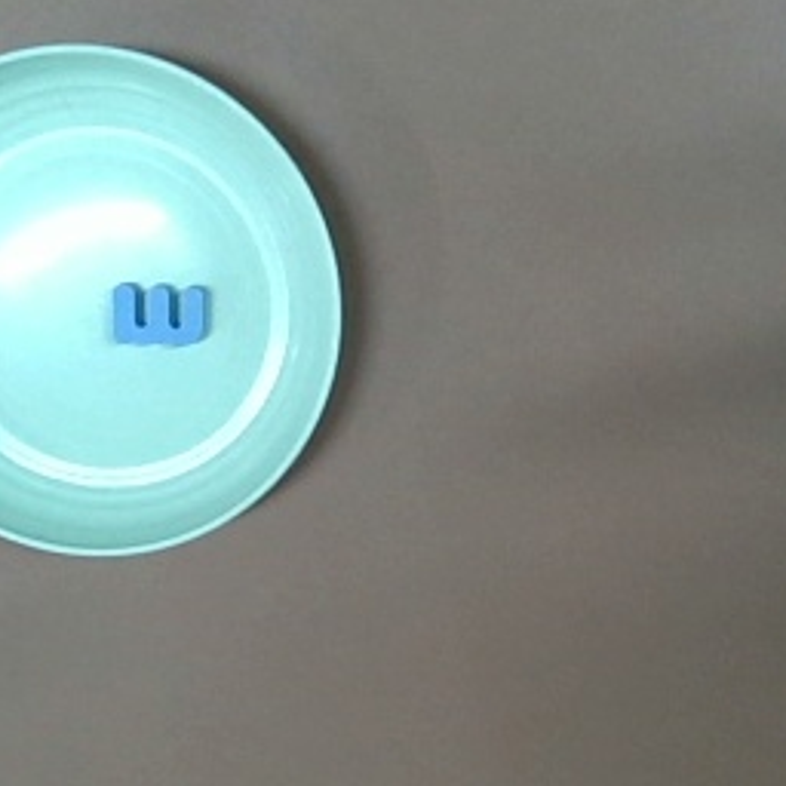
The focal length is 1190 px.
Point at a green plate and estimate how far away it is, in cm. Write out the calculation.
Pixel: (87, 302)
Edge pixels: (87, 47), (87, 554)
Size in pixels = 554 - 47 = 507 px
True size ≈ 19.9 cm
Distance = focal length × true size / size in pixels = 1190 × 19.9 / 507 = 46.7 cm
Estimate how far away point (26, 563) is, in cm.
51.3
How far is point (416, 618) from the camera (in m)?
0.515
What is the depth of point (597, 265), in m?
0.480
